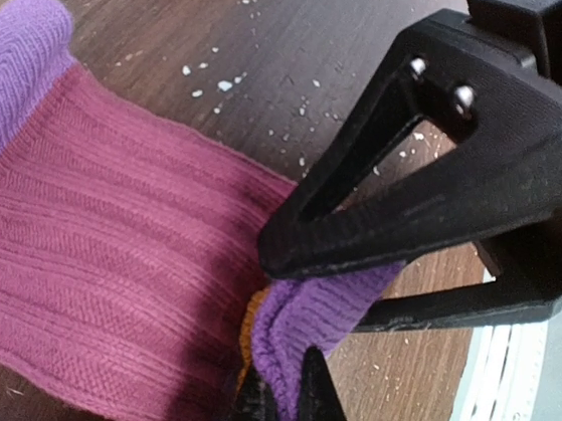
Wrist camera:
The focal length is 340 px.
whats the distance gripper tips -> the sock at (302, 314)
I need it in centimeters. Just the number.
2.3
